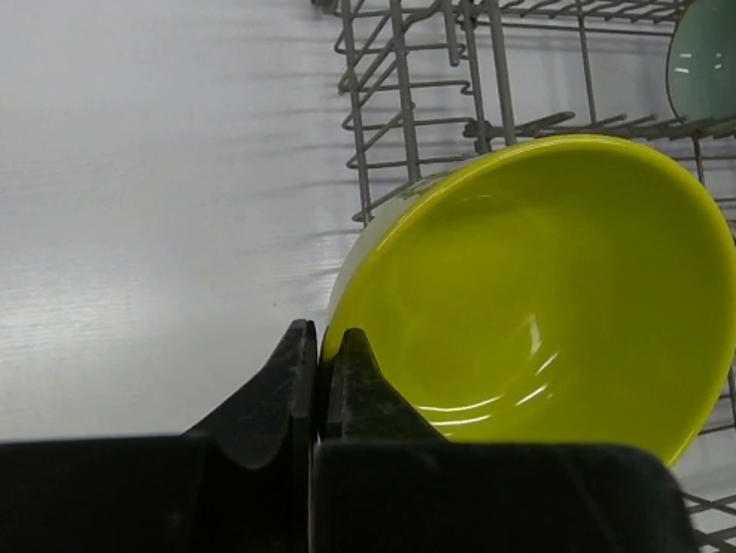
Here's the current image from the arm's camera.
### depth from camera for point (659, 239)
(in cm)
The camera is 16 centimetres from point (659, 239).

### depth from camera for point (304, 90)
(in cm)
The camera is 46 centimetres from point (304, 90).

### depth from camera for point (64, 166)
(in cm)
The camera is 40 centimetres from point (64, 166).

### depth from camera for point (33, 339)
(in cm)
The camera is 38 centimetres from point (33, 339).

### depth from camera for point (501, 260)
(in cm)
The camera is 18 centimetres from point (501, 260).

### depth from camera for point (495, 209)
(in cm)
The camera is 17 centimetres from point (495, 209).

